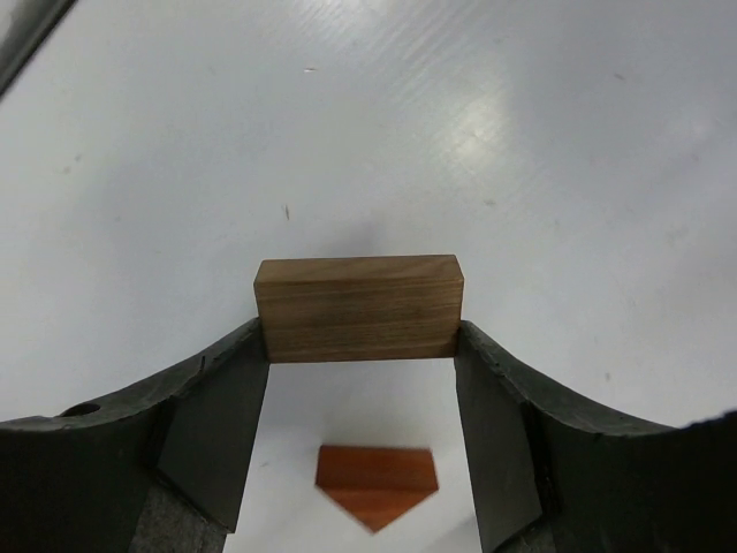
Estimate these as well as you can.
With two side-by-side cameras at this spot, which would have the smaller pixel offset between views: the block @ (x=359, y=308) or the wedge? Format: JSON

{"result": "the wedge"}

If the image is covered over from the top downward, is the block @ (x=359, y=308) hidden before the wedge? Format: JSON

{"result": "yes"}

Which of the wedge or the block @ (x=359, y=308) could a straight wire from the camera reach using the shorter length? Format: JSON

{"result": "the block"}

